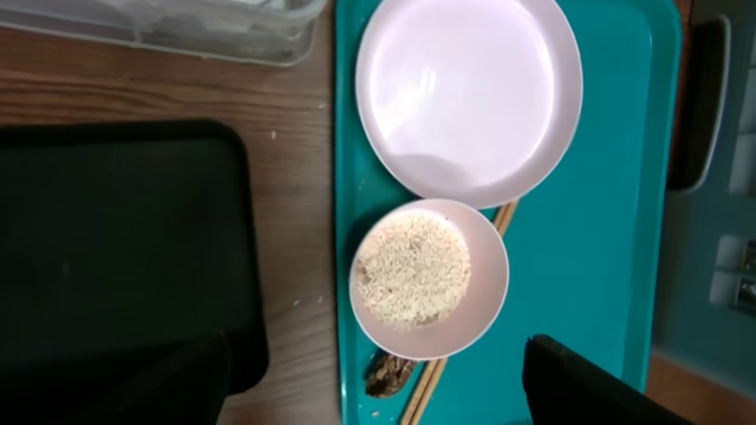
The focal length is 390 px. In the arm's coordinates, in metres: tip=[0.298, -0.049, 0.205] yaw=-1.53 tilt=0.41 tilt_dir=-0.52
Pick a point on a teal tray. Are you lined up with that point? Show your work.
Teal tray: at (581, 241)
Where the gripper would land: (316, 226)
Offset right in the picture ≈ 0.242 m
Offset up in the picture ≈ -0.019 m
Picture right, in the arm's axes = (cos(yaw), sin(yaw)) = (cos(-1.53), sin(-1.53)) = (0.041, -0.999)
Picture up, in the arm's axes = (-sin(yaw), cos(yaw)) = (0.999, 0.041)
Move = offset right · picture right + offset up · picture up = 0.242 · (0.041, -0.999) + (-0.019) · (0.999, 0.041) = (-0.009, -0.243) m
Goal = tip + move = (0.298, -0.049) + (-0.009, -0.243) = (0.289, -0.292) m
Distance to move = √((-0.009)² + (-0.243)²) = 0.243 m
Lined up (within 0.02 m)? 0.243 ≥ 0.02, so no
